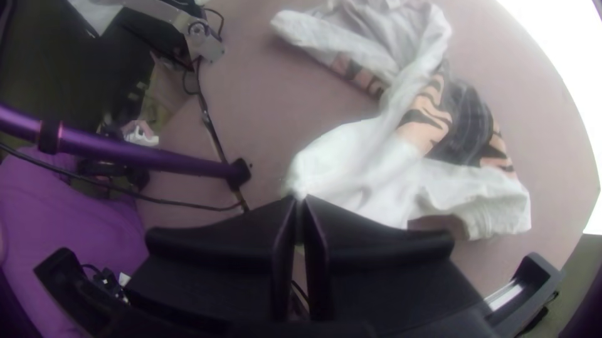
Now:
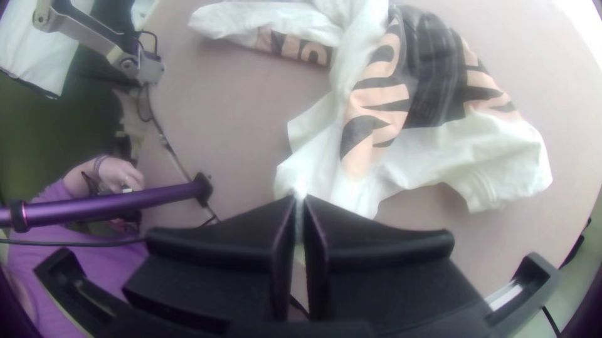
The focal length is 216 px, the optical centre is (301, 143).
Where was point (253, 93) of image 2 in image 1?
[319, 105]
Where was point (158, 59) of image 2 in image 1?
[220, 41]
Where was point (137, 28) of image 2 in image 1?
[197, 2]
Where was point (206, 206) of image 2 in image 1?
[237, 190]
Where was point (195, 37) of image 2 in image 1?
[267, 34]
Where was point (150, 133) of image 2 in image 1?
[191, 106]
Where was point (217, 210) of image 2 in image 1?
[246, 197]
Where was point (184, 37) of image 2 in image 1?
[256, 31]
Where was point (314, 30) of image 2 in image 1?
[387, 72]
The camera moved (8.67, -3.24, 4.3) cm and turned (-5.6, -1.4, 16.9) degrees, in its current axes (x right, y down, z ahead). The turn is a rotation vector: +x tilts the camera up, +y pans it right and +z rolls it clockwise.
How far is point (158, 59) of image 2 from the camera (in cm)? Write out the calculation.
Same point in image 1: (220, 41)
Lens distortion: too large to triangulate
Depth: about 42.2 cm
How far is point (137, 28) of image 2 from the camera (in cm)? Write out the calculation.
Same point in image 1: (197, 2)
Lens distortion: too large to triangulate
Depth: about 53.2 cm
